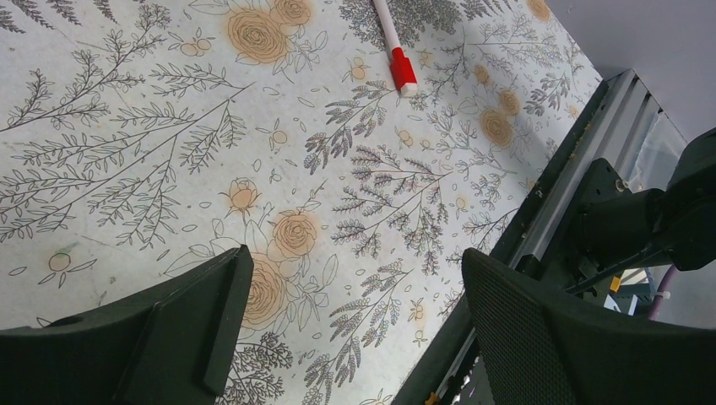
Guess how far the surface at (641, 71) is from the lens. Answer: 502 mm
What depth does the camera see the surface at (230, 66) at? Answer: 235 mm
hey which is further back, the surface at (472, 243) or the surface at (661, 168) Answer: the surface at (661, 168)
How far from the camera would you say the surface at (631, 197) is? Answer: 302 mm
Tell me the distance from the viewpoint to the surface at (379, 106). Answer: 281 mm
